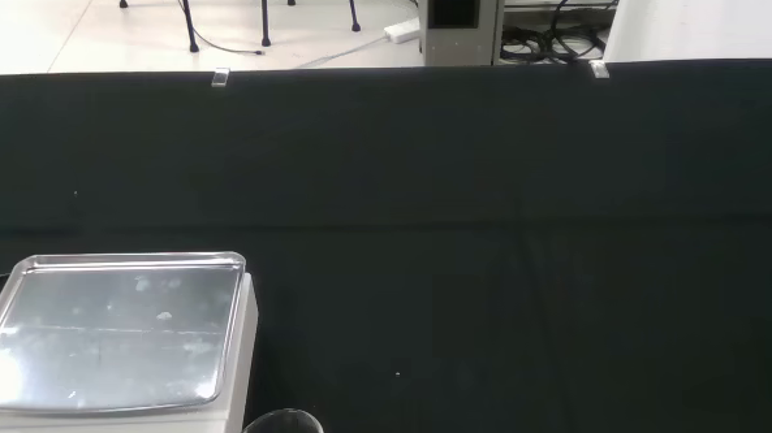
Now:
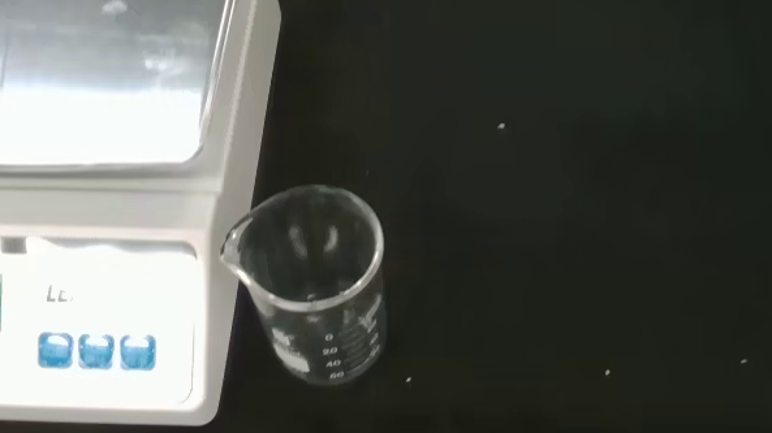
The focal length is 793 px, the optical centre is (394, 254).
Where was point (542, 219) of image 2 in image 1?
[424, 428]
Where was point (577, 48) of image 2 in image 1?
[443, 324]
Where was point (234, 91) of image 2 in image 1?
[235, 360]
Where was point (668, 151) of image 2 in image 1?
[500, 384]
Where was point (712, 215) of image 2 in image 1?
[527, 420]
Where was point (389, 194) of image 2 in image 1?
[329, 419]
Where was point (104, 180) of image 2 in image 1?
[160, 415]
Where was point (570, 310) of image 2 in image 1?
out of view
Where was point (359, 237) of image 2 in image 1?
out of view
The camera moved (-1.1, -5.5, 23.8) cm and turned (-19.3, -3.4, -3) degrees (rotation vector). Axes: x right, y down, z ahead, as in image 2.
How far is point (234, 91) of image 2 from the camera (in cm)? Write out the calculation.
In image 1: (235, 360)
Lens distortion: small
Without the rotation = (235, 360) rotated by (19.3, 3.4, 3) degrees = (284, 83)
Parallax in x = 284 - 234 = 50 px
Pixels from centre = 284 - 394 = -110 px
Depth = (focal length · move right - pixels from centre · move ahead) / parallax = (793 · (-1.1) - (-110) · 23.8) / 50 = (-872.3 - (-2618)) / 50 = 1745.7 / 50 = 34.9 cm
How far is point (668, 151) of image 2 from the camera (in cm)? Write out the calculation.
In image 1: (500, 384)
Lens distortion: small
Without the rotation = (500, 384) rotated by (19.3, 3.4, 3) degrees = (549, 121)
Parallax in x = 549 - 668 = -119 px
Pixels from centre = 549 - 394 = 155 px
Depth = (focal length · move right - pixels from centre · move ahead) / parallax = (793 · (-1.1) - 155 · 23.8) / (-119) = (-872.3 - 3689) / (-119) = -4561.3 / (-119) = 38.3 cm
